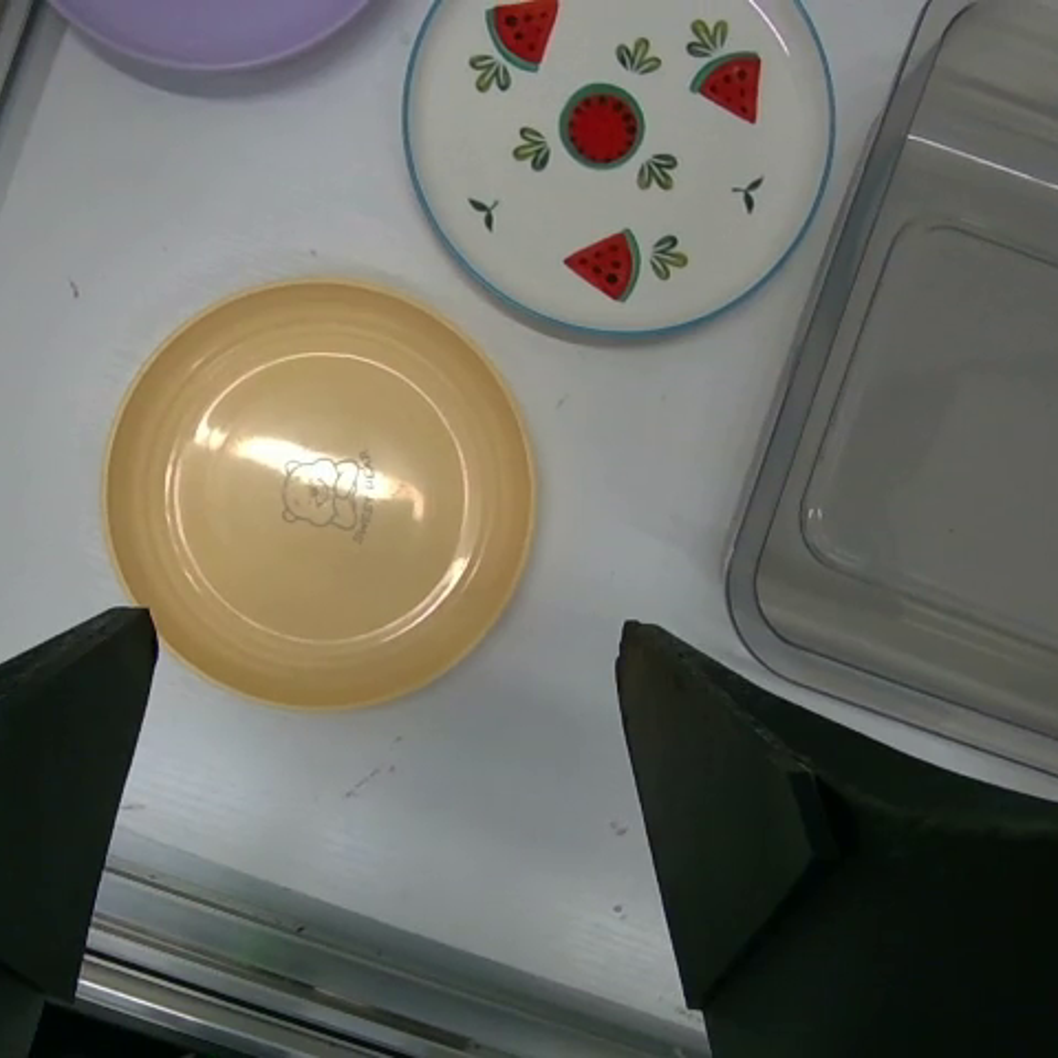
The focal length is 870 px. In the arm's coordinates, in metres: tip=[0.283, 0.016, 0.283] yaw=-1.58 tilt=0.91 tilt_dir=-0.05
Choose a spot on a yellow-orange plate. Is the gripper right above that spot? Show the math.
Yellow-orange plate: pixel (320, 492)
Spot straight below the gripper: (376, 586)
Error right in the picture: about -0.027 m
Error up in the picture: about 0.045 m
Picture right, in the arm's axes = (cos(yaw), sin(yaw)) = (cos(-1.58), sin(-1.58)) = (-0.009, -1.000)
Picture up, in the arm's axes = (-sin(yaw), cos(yaw)) = (1.000, -0.009)
Move = error right * picture right + error up * picture up = -0.027 * (-0.009, -1.000) + 0.045 * (1.000, -0.009) = (0.045, 0.027) m
Goal = tip + move = (0.283, 0.016) + (0.045, 0.027) = (0.328, 0.043) m
Distance to move = sqrt(0.045^2 + 0.027^2) = 0.052 m
Lined up (within 0.02 m)? 0.052 >= 0.02, so no
